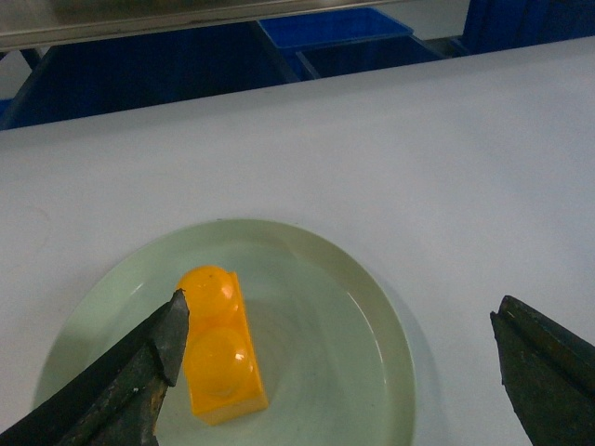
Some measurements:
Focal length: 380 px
Q1. what depth is the yellow block at (218, 347) at
A) 6.1 inches B) 3.1 inches
A1. A)

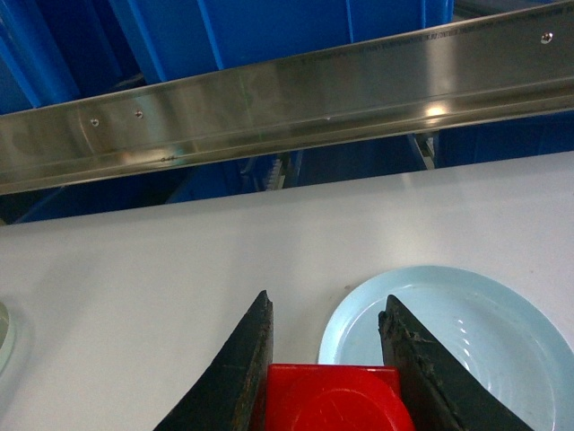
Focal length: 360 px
Q2. what depth is the surface at (164, 167) at
A) 30.8 inches B) 9.7 inches C) 17.3 inches
A2. C)

